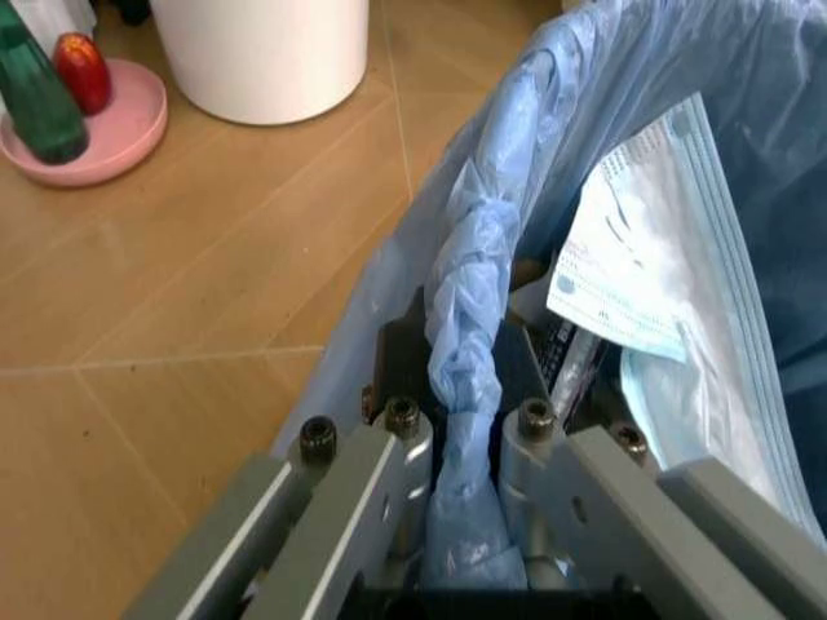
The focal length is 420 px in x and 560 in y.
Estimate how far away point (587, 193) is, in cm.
17.2
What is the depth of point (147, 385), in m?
0.456
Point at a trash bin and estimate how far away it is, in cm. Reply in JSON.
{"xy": [256, 61], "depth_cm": 59.8}
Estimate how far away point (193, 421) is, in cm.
44.3
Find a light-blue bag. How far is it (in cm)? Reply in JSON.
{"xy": [610, 65], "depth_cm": 15.3}
